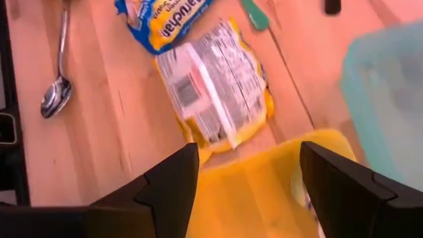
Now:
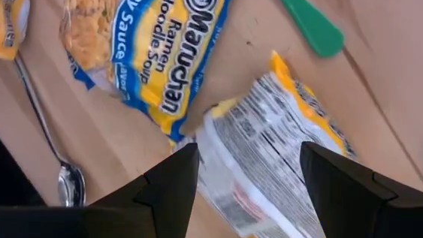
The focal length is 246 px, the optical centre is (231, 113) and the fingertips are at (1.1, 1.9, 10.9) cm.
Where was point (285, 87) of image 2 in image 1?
[233, 29]
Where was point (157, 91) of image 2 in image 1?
[161, 23]
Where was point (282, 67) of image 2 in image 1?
[235, 21]
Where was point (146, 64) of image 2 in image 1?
[161, 6]
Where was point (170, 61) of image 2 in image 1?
[175, 8]
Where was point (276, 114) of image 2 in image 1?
[226, 36]
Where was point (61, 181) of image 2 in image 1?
[53, 85]
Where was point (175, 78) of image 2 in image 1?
[174, 18]
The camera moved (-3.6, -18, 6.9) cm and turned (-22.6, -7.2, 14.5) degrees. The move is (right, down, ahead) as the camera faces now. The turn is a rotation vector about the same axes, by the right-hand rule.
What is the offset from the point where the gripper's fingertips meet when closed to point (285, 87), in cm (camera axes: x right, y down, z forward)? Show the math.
In image 1: (233, 29)
Lens distortion: small
Without the rotation = (233, 29) rotated by (22.6, 7.2, -14.5) degrees = (227, -105)
Shift in y = -105 - 87 = -192 px
Pixels from centre = -105 - 113 = -218 px
Depth = (focal length * move down - pixels from centre * move ahead) / shift = (246 * (-18) - (-218) * 6.9) / (-192) = (-4428 - (-1504.2)) / (-192) = -2923.8 / (-192) = 15.2 cm
Right of the camera = (x - centre x) * depth / focal length = (285 - 231) * 15.2 / 246 = 3.3 cm
Down from the camera = (y - centre y) * depth / focal length = (87 - 113) * 15.2 / 246 = -1.6 cm
From the fingertips = (right, down, depth) - fingertips = (3.3, -1.6, 15.2) - (1.1, 1.9, 10.9) = (2.2, -3.5, 4.3) cm
Is that point where the fingertips would close? no
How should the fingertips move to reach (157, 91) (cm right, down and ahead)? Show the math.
In image 1: (161, 23)
Lens distortion: small
Without the rotation = (161, 23) rotated by (22.6, 7.2, -14.5) degrees = (142, -82)
Shift in y = -82 - 91 = -173 px
Pixels from centre = -82 - 113 = -195 px
Depth = (focal length * move down - pixels from centre * move ahead) / shift = (246 * (-18) - (-195) * 6.9) / (-173) = (-4428 - (-1345.5)) / (-173) = -3082.5 / (-173) = 17.8 cm
Right of the camera = (x - centre x) * depth / focal length = (157 - 231) * 17.8 / 246 = -5.4 cm
Down from the camera = (y - centre y) * depth / focal length = (91 - 113) * 17.8 / 246 = -1.6 cm
From the fingertips = (right, down, depth) - fingertips = (-5.4, -1.6, 17.8) - (1.1, 1.9, 10.9) = (-6.5, -3.5, 6.9) cm
Is that point where the fingertips would close? no
